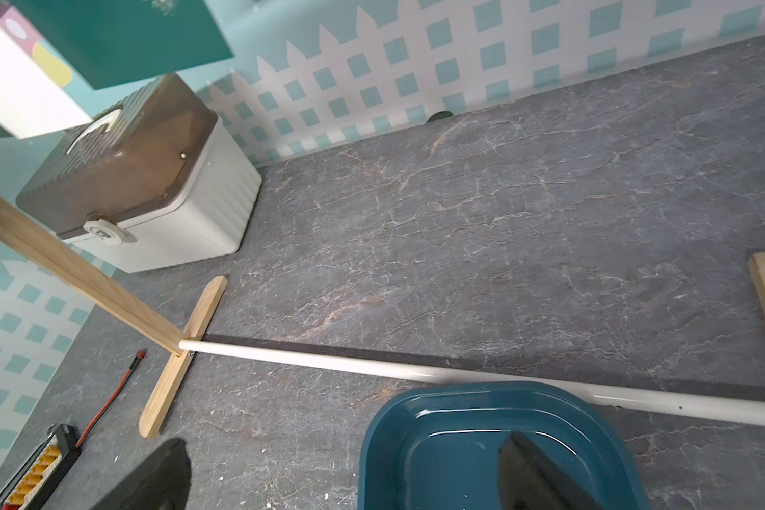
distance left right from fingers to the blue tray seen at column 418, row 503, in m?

right 0.059

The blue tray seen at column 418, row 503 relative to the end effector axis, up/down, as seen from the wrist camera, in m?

down 0.192

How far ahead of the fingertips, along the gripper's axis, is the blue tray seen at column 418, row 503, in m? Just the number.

0.107

